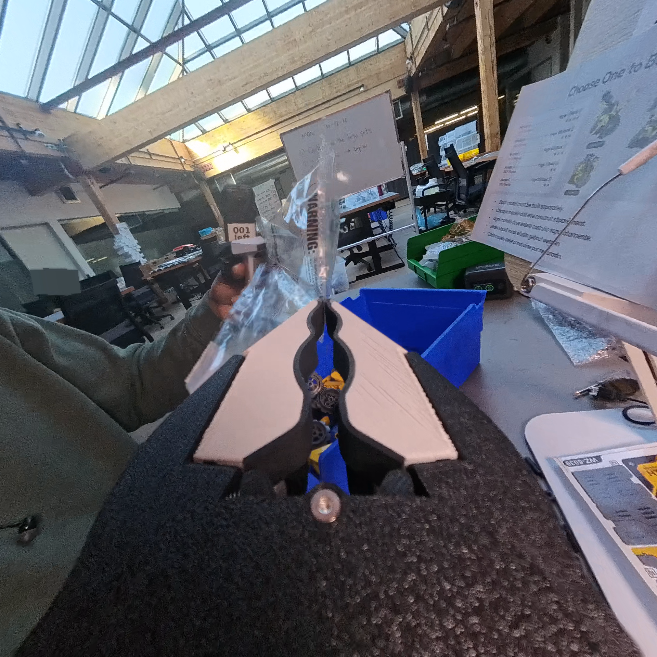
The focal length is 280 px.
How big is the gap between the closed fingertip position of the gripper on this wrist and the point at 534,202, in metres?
0.188

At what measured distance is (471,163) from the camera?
12.615 feet

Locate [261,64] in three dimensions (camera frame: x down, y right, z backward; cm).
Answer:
(-424.5, -107.0, -443.2)

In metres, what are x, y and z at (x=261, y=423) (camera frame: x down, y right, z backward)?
(0.025, -0.017, -0.072)

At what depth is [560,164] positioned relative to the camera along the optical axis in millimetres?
192

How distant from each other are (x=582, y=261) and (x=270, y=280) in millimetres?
198

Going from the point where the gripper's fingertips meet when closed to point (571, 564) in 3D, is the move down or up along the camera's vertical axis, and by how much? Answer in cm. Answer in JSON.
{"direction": "down", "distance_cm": 5.5}

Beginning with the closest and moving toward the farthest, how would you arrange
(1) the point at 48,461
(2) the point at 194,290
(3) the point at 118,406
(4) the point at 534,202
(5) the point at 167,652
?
(5) the point at 167,652
(4) the point at 534,202
(1) the point at 48,461
(3) the point at 118,406
(2) the point at 194,290

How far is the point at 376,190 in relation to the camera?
294.5 cm

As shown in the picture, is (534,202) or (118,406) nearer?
(534,202)

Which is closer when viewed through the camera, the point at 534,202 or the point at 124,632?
the point at 124,632

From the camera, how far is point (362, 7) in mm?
4068

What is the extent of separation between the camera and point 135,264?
12.920ft

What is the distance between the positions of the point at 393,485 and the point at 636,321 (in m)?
0.142

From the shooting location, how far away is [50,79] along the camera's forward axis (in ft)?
15.299

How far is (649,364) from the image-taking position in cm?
19.5

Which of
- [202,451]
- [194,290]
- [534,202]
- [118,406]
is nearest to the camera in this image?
[202,451]

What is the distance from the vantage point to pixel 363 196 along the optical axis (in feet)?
9.878

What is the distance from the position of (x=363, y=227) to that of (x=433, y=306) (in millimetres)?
3109

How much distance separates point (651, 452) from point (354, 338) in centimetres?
27.5

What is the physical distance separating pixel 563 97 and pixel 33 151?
22.732ft

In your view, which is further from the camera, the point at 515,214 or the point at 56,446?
the point at 56,446

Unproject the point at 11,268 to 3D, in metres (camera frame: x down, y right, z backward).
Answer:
(-0.971, -5.098, -4.432)

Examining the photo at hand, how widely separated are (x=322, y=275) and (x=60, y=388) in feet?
1.390

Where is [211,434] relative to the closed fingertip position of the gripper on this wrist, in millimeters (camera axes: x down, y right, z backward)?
(41, -29, 84)

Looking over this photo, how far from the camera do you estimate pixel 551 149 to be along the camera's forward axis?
0.200 metres

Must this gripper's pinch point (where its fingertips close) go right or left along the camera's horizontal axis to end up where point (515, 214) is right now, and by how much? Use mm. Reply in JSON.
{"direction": "right", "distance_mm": 157}
